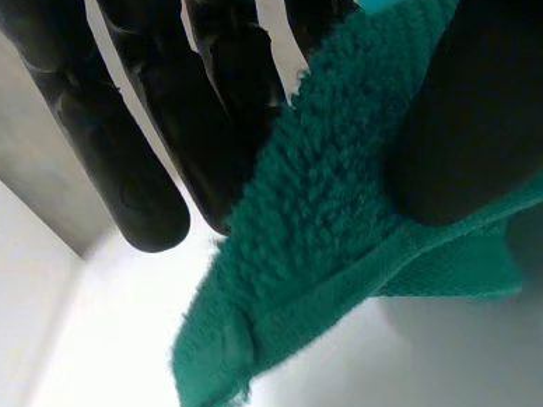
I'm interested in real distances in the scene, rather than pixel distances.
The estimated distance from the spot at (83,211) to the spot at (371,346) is 53.2 centimetres.
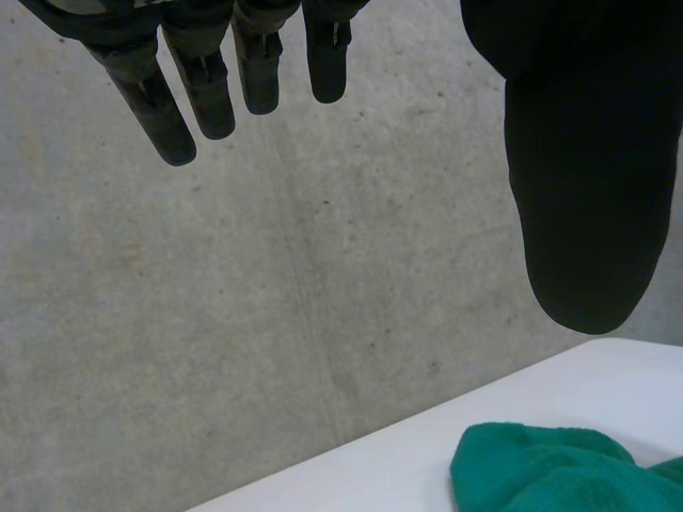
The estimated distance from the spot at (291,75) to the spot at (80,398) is 62.6 centimetres.
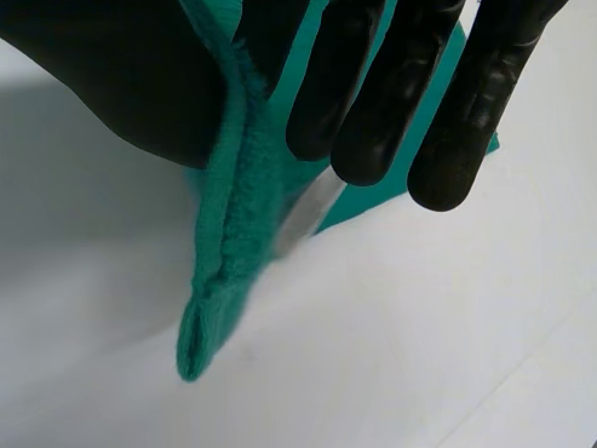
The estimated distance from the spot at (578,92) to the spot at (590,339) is 26.8 centimetres.
